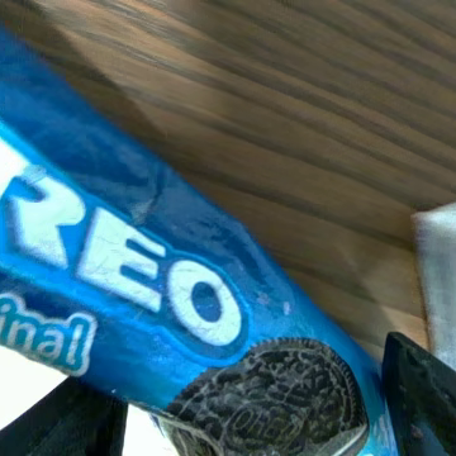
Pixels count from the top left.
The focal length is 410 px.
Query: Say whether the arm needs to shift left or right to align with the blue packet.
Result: left
